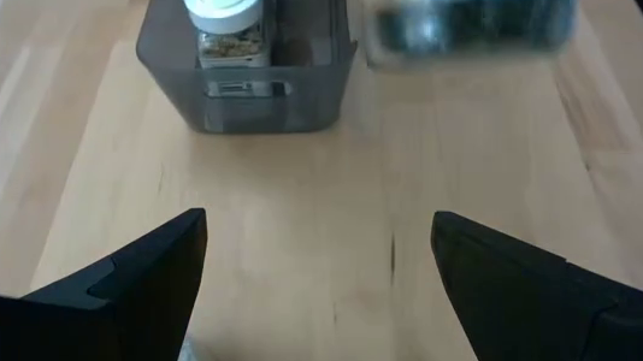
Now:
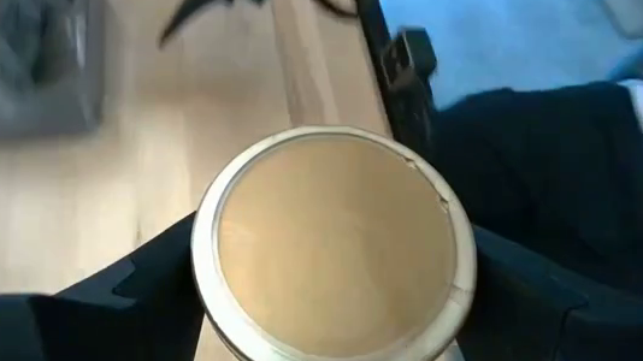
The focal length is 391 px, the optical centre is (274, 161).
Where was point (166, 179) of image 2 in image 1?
[420, 189]
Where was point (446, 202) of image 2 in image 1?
moved
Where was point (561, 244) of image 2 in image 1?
out of view
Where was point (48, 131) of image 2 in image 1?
[290, 123]
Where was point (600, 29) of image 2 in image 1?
out of view
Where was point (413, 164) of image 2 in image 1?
moved
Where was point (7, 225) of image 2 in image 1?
[243, 223]
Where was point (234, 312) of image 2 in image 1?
moved
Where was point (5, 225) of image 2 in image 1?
[241, 222]
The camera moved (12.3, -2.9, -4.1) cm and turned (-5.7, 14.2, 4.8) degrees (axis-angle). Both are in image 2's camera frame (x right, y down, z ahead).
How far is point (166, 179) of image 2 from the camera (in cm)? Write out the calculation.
Same point in image 1: (420, 189)
Lens distortion: small
Corrected for the turn = (420, 189) rotated by (5.7, -14.2, -4.8) degrees = (317, 142)
Parallax in x = 317 − 166 = 151 px
Pixels from centre = 317 − 274 = 43 px
Depth = (focal length × move right − pixels from centre × move ahead) ÷ parallax = (391 × 12.3 − 43 × (-4.1)) ÷ 151 = (4809.3 − (-176.3)) ÷ 151 = 4985.6 ÷ 151 = 33.0 cm
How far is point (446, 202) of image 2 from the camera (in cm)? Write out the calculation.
Same point in image 1: it moved, so can't triangulate
Depth ≈ 8.2 cm
